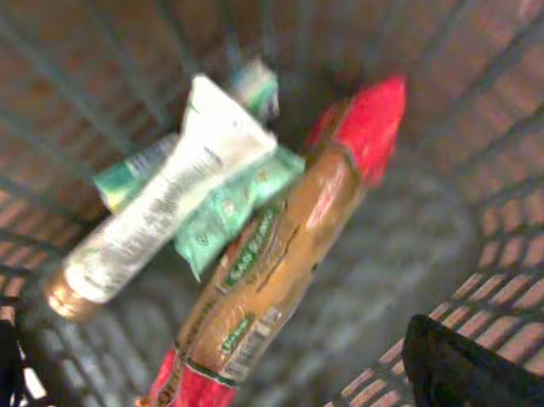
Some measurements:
With respect to the image's vertical axis, is the pale green wipes pack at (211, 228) displaced down or up from the white tube? down
would the gripper's fingertips end up beyond the white tube after going 13 centimetres forward? Nope.
